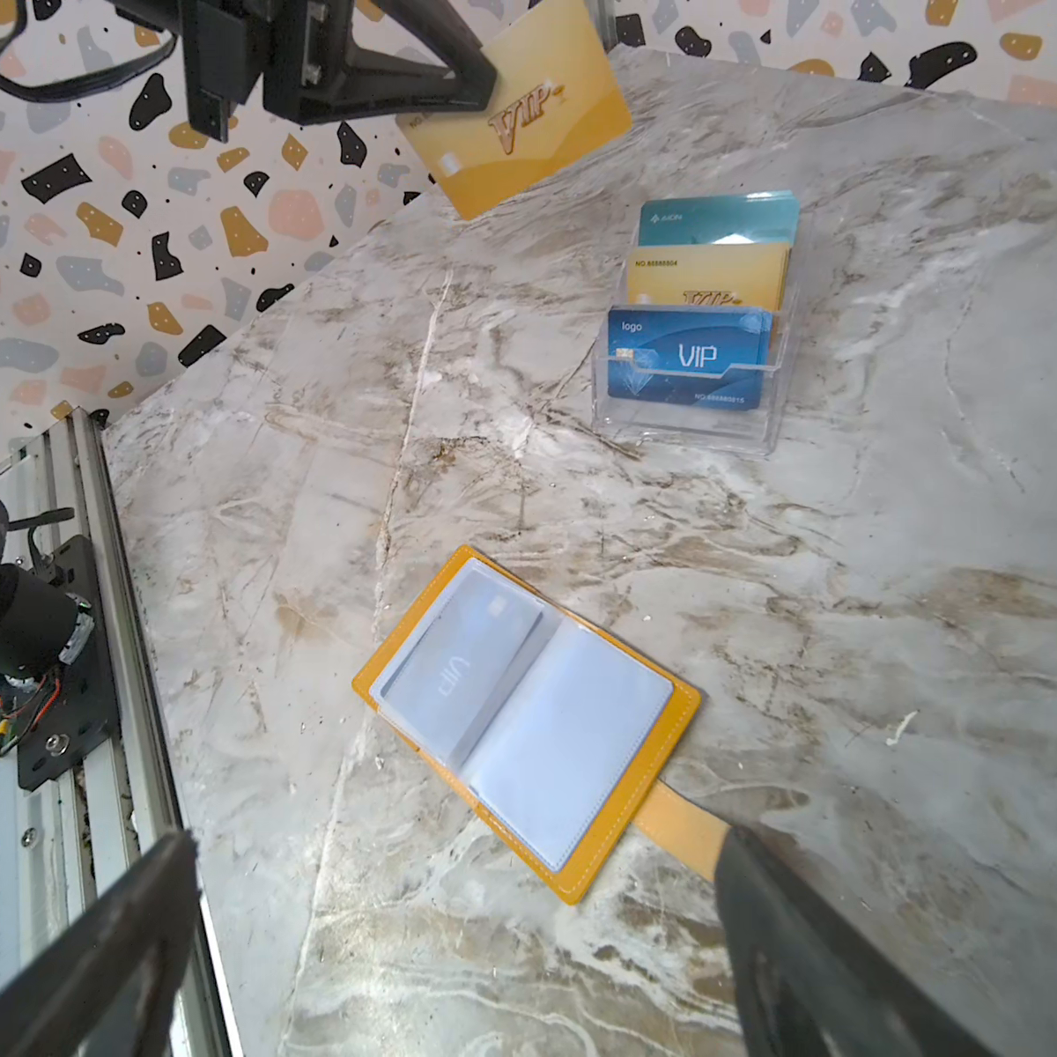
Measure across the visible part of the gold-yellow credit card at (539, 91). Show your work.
Real size ≈ 8.1 cm
Edge pixels: (422, 157), (605, 55)
Size in the image = √((605 − 422)² + (157 − 55)²) = 210 px
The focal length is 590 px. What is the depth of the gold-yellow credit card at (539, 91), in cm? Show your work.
Distance = focal length × real size / size in the image = 590 × 8.1 / 210 = 22.8 cm
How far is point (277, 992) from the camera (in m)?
0.27
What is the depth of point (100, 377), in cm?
65.2
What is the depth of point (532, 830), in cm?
26.5
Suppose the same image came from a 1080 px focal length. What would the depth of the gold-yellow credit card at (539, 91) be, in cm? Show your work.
Distance = focal length × real size / size in the image = 1080 × 8.1 / 210 = 41.7 cm
